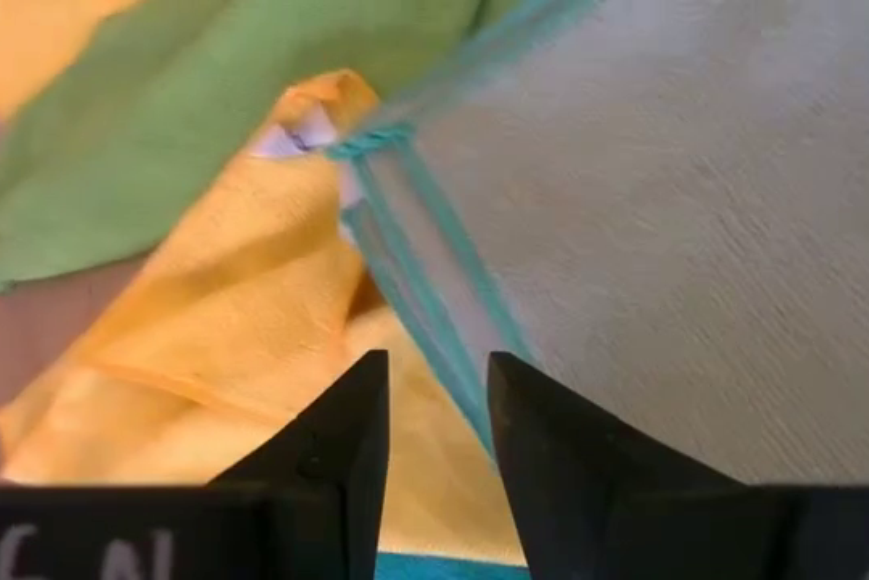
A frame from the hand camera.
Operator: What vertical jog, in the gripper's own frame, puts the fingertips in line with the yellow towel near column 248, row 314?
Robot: 2.8 centimeters down.
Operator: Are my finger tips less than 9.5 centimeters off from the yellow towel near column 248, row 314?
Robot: No.
